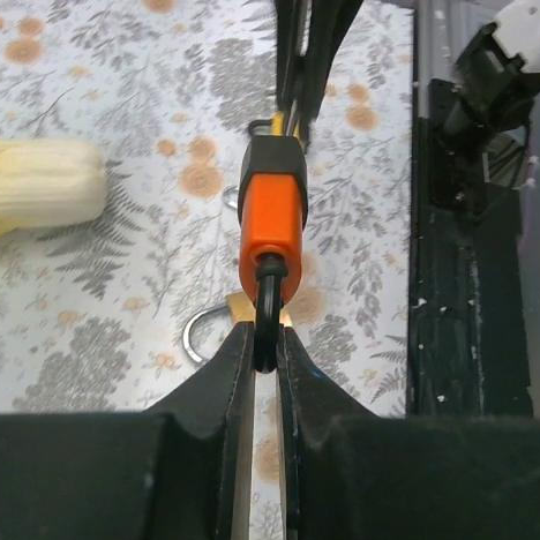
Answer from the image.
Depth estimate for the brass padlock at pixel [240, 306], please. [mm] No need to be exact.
419 mm.

